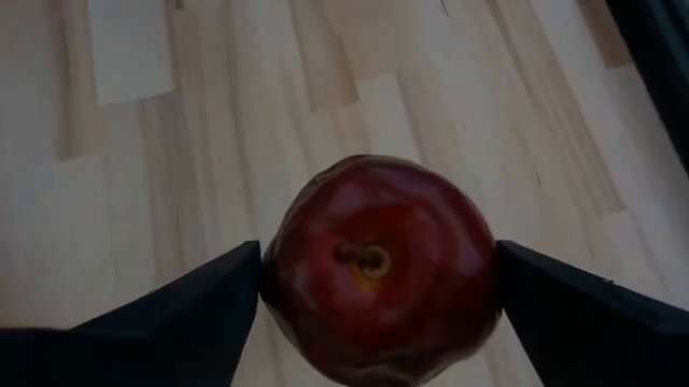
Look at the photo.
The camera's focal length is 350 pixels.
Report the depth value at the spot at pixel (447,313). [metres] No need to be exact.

Estimated at 0.08 metres.

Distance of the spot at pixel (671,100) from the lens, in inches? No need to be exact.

I'd estimate 7 inches.

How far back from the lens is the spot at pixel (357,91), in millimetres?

The depth is 188 millimetres.

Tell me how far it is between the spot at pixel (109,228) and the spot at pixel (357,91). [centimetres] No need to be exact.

I get 14 centimetres.

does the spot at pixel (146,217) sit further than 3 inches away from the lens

yes

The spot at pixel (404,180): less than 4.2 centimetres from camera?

no

